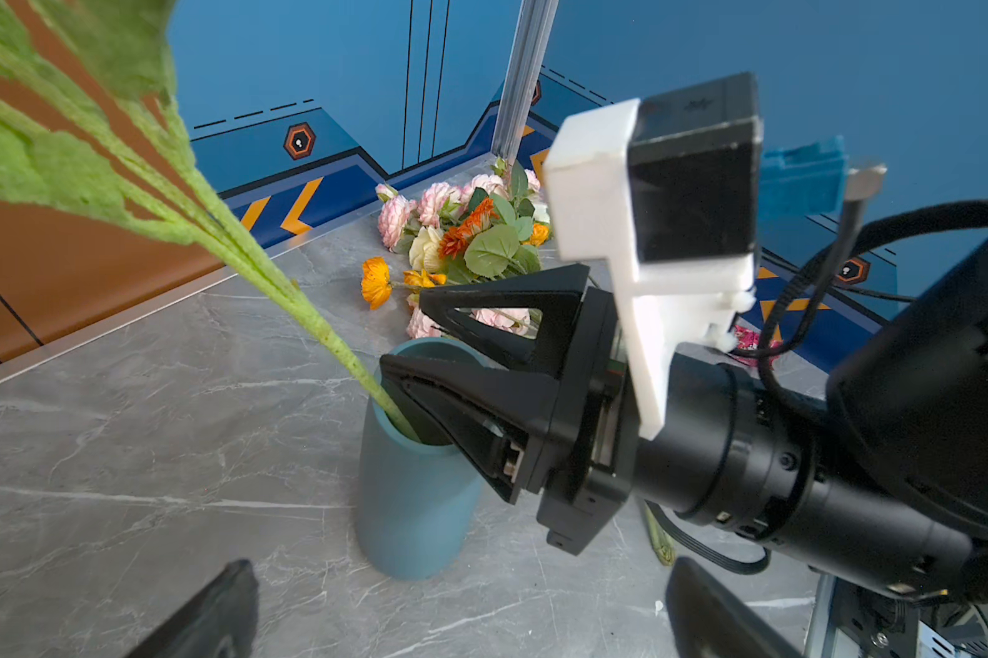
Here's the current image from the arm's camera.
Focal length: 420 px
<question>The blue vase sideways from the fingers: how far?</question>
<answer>left by 2.3 cm</answer>
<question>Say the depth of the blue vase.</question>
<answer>~23.1 cm</answer>
